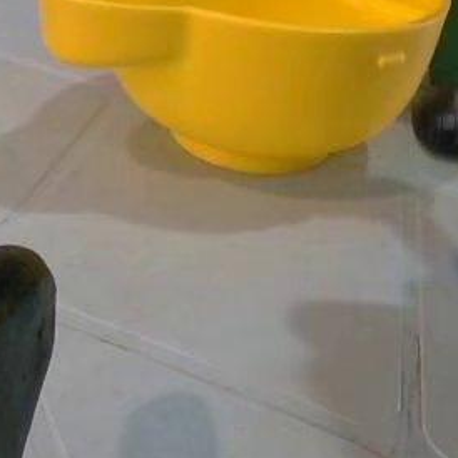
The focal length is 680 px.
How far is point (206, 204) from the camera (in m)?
0.205
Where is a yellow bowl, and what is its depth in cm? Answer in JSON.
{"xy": [274, 45], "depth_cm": 17.1}
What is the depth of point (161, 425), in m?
0.141
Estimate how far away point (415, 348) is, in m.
0.166
